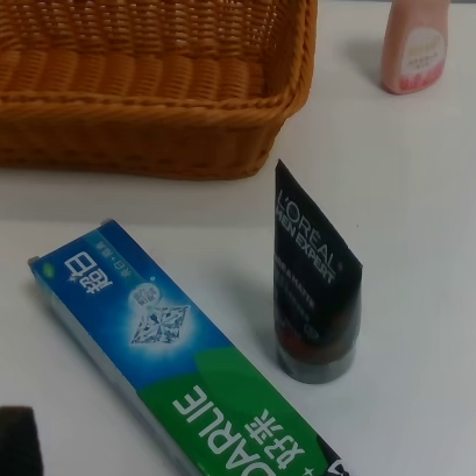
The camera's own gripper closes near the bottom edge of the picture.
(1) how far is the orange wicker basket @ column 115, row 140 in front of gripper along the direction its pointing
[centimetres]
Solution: 36.6 centimetres.
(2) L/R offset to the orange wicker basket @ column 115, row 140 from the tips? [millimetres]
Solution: Left 130 millimetres.
